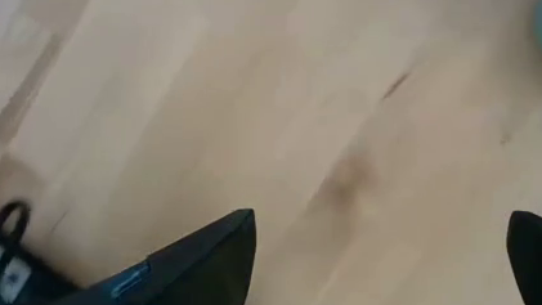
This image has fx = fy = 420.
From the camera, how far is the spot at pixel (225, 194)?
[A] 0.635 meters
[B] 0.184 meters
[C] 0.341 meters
C
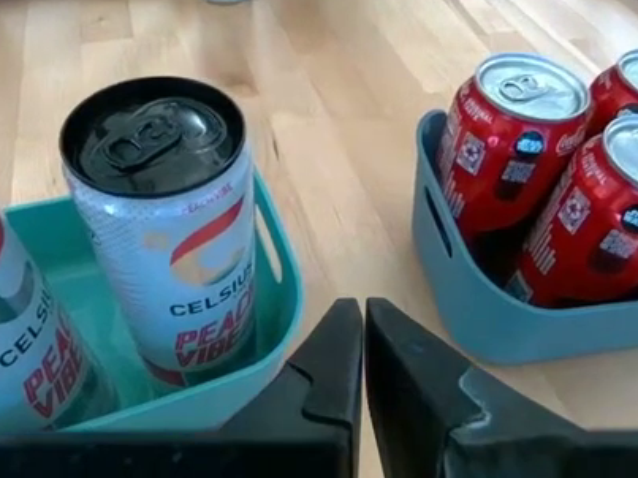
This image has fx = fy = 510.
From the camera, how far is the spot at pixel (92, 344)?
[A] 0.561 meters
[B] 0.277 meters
B
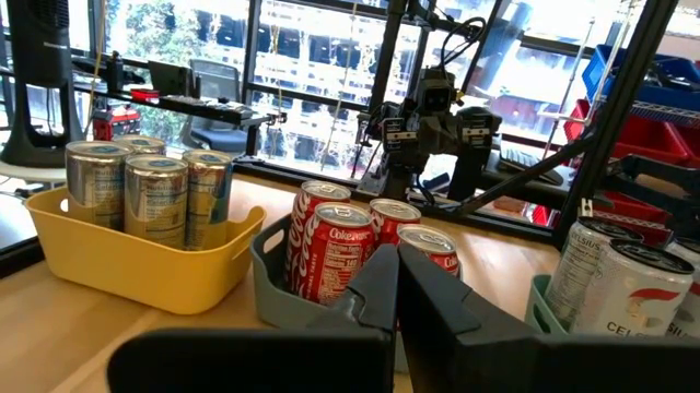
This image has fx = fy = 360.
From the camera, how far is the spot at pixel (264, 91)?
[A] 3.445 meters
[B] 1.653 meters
A
